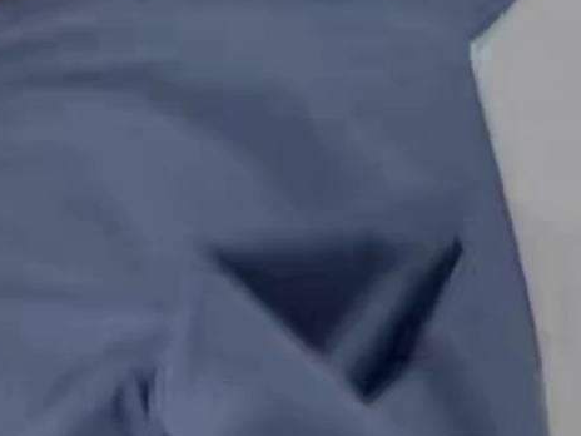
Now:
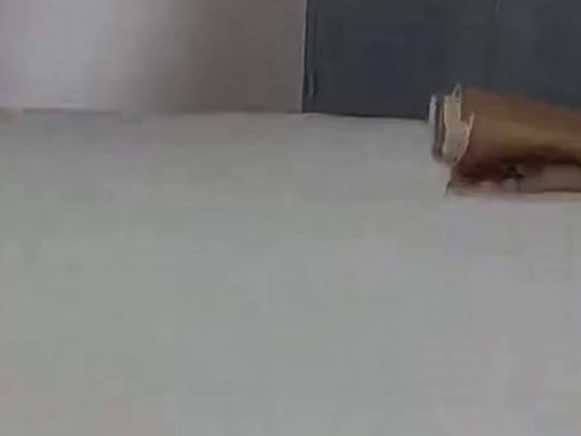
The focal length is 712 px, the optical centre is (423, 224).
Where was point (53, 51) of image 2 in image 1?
out of view
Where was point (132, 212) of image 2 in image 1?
out of view
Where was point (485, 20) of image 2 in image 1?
out of view
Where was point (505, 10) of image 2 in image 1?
out of view
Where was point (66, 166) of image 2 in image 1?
out of view
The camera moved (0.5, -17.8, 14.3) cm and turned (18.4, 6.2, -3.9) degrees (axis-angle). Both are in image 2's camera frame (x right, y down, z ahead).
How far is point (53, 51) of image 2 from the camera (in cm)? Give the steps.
Same point in image 1: out of view, so can't triangulate
Depth by eye ≈ 253.0 cm
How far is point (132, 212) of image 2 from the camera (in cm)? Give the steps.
Same point in image 1: out of view, so can't triangulate
Depth by eye ≈ 71.9 cm
